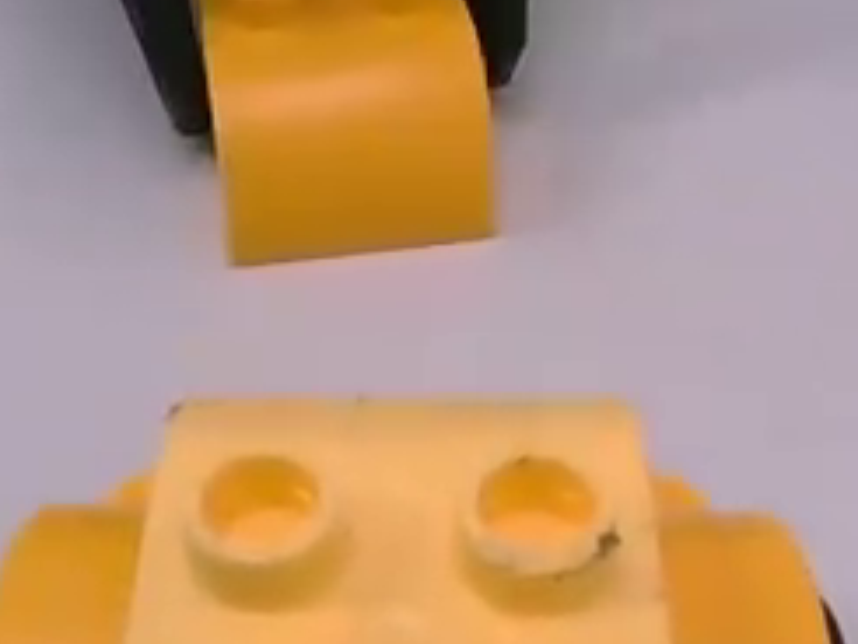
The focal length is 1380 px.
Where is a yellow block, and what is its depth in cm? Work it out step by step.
Location: (341, 29)
Edge pixels: (212, 88), (476, 55)
Span in the image = √((476 - 212)² + (88 - 55)²) = 266 px
Real span ≈ 3.1 cm
Distance from the camera = focal length × real span / span in the image = 1380 × 3.1 / 266 = 16.1 cm
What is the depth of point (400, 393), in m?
0.148
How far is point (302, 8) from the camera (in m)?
0.163
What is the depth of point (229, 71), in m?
0.156
